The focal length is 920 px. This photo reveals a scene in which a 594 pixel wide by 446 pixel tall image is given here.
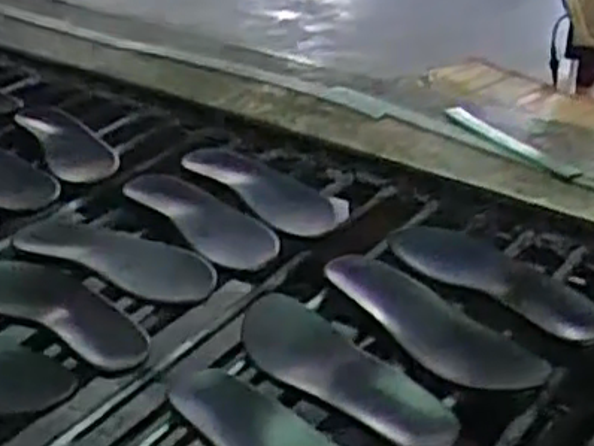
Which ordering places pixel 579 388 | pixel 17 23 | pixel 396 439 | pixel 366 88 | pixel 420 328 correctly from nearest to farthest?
pixel 396 439 < pixel 420 328 < pixel 579 388 < pixel 366 88 < pixel 17 23

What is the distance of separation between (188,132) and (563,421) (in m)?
0.640

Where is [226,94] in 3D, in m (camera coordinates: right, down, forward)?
(-0.106, -0.191, 1.365)

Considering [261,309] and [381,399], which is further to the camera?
[261,309]

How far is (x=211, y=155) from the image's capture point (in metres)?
1.237

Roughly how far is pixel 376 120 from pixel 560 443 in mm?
485

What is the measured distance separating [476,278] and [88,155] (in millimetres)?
570

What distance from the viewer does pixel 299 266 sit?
1065 mm

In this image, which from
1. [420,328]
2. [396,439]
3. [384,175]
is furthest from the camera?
[384,175]

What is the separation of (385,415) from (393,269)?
226 mm

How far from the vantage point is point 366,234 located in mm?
1146

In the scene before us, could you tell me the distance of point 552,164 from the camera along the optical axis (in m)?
1.188

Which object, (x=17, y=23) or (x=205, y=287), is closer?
(x=205, y=287)

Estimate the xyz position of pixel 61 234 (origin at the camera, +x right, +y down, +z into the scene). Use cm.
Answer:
(-28.4, 1.4, 109.9)

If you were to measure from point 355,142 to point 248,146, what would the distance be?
0.147 meters

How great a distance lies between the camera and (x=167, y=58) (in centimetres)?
146.1

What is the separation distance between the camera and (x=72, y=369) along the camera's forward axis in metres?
0.896

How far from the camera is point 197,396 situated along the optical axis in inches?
32.20

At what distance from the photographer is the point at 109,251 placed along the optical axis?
1052mm

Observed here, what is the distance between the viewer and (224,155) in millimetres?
1237

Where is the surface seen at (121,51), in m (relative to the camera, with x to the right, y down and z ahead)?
(-0.288, -0.282, 1.496)

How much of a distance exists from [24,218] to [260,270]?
337 mm

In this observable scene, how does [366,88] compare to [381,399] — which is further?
[366,88]
